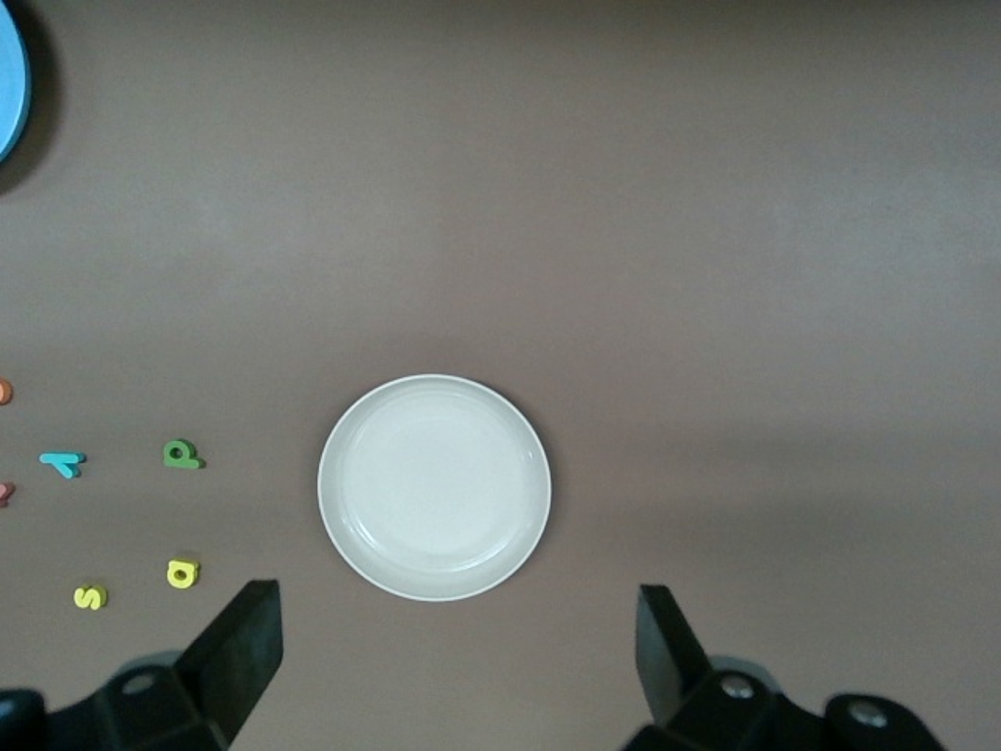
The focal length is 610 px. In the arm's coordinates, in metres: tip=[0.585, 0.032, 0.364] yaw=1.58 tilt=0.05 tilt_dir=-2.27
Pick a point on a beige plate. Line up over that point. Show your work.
Beige plate: at (435, 488)
Spot straight below the gripper: (503, 413)
Offset right in the picture ≈ -0.061 m
Offset up in the picture ≈ -0.068 m
Picture right, in the arm's axes = (cos(yaw), sin(yaw)) = (cos(1.58), sin(1.58)) = (-0.009, 1.000)
Picture up, in the arm's axes = (-sin(yaw), cos(yaw)) = (-1.000, -0.009)
Move = offset right × picture right + offset up × picture up = -0.061 × (-0.009, 1.000) + (-0.068) × (-1.000, -0.009) = (0.069, -0.060) m
Goal = tip + move = (0.585, 0.032) + (0.069, -0.060) = (0.654, -0.028) m
Distance to move = √(0.069² + (-0.060)²) = 0.091 m
Already lined up (within 0.02 m)? 0.091 ≥ 0.02, so no
